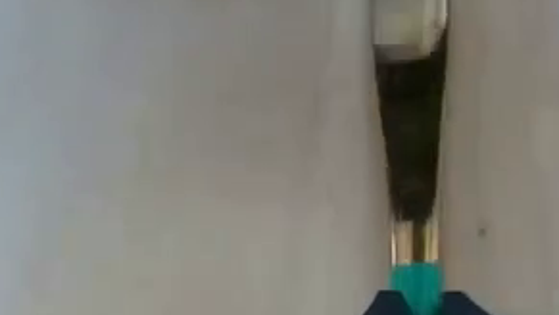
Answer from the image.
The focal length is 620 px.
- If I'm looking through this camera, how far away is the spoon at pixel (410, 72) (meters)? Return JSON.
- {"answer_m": 0.105}
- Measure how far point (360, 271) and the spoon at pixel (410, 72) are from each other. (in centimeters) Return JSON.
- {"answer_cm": 3.5}
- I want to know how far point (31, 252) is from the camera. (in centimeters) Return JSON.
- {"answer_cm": 11.6}
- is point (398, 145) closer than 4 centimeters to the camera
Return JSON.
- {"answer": false}
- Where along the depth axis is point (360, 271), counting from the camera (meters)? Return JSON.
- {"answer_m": 0.093}
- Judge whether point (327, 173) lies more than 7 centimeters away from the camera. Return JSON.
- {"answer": true}
